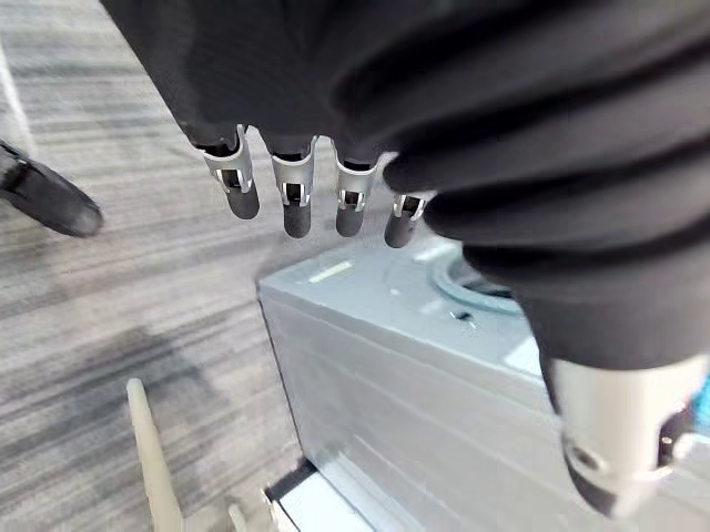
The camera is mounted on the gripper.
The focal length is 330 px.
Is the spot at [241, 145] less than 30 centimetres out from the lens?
yes
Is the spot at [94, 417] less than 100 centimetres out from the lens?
yes
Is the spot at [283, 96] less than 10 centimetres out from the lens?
yes
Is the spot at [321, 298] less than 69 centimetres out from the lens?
yes
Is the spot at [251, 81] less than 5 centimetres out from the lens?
no
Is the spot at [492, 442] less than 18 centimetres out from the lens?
no
